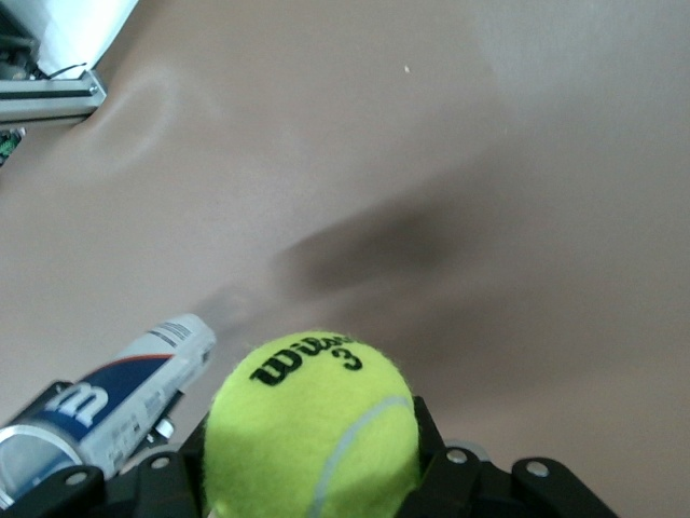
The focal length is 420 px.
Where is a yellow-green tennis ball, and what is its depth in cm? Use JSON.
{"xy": [313, 432], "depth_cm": 11.8}
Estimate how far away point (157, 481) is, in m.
0.101
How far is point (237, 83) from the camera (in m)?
0.469
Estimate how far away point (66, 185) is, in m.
0.625
